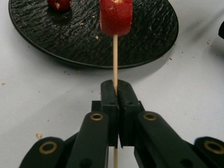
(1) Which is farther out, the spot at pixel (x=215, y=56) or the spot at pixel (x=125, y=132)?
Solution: spot at pixel (x=215, y=56)
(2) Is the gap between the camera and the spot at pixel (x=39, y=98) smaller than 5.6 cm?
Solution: no
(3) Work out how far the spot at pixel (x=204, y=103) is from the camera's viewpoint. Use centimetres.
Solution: 17.0
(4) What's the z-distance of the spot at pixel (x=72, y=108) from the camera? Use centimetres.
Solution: 13.6
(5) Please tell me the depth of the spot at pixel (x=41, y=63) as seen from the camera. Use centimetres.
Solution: 15.4
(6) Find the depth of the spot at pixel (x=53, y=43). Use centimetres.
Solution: 14.7
